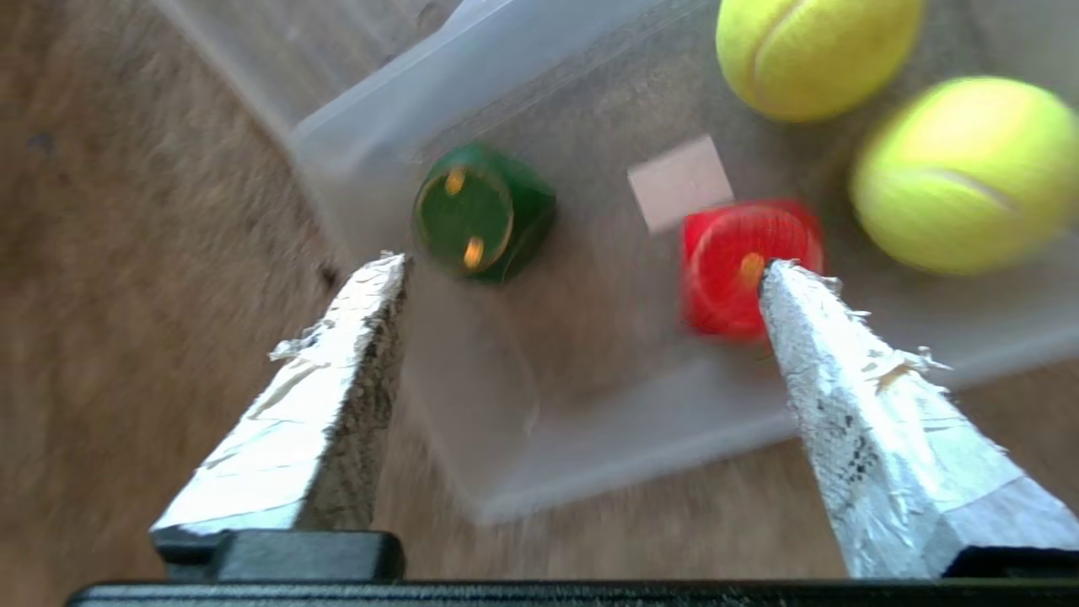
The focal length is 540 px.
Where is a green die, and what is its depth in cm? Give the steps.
Location: (481, 211)
Edge pixels: (422, 184), (540, 247)
Apparent size = sqrt((540 - 422)^2 + (247 - 184)^2) = 134 px
Actual size: about 6.4 cm
Depth = focal length * actual size / apparent size = 540 * 6.4 / 134 = 25.8 cm
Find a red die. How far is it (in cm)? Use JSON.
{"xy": [746, 264], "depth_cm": 22.2}
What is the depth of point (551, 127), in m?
0.277
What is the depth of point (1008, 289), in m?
0.236
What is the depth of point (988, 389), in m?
0.244
